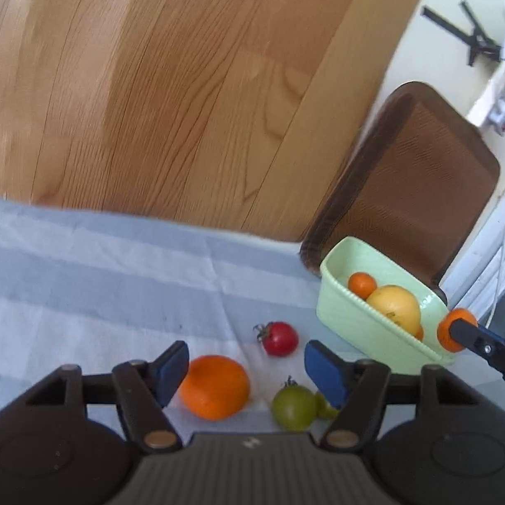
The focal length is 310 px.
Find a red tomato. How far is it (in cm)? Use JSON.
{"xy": [279, 338], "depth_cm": 22.5}
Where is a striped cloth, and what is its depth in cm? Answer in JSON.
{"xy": [19, 292], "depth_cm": 17.3}
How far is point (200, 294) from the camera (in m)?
0.27
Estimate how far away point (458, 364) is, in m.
0.35
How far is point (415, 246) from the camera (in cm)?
48.9
